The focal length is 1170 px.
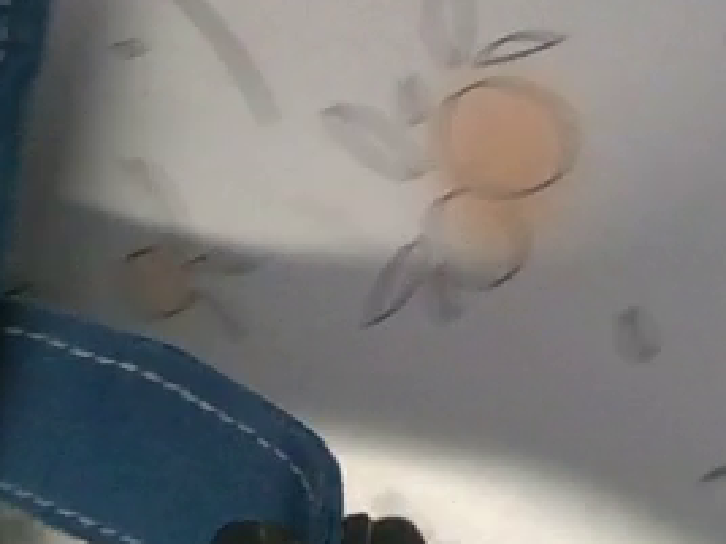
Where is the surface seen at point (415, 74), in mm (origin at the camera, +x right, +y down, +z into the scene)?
(5, -19, 110)

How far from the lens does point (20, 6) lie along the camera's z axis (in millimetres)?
105

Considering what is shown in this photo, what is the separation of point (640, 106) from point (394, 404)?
0.128 feet

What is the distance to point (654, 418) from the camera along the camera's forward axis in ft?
0.361

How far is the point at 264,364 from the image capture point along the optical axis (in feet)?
0.409

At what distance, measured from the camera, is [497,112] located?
10.8cm

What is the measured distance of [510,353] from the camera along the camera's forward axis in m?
0.114

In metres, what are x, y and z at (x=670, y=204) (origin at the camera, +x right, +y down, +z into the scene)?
(0.027, -0.006, 0.104)

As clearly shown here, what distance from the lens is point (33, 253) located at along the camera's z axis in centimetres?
13.3

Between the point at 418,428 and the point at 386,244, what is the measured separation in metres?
0.019

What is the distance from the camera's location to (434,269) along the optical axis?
11.4cm

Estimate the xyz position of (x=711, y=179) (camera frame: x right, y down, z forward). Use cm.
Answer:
(3.0, -0.8, 10.2)

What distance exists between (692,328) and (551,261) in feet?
0.045

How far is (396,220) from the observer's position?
0.114 m

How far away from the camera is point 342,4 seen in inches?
4.36

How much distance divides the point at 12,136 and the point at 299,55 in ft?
0.095

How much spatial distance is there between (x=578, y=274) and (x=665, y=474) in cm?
2.0
